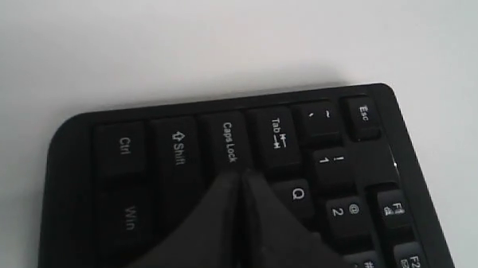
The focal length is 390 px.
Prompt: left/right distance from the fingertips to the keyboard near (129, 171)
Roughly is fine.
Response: 38 mm to the left to line up with the keyboard near (129, 171).

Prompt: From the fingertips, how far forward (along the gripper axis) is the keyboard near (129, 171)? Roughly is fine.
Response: Looks like 20 mm.

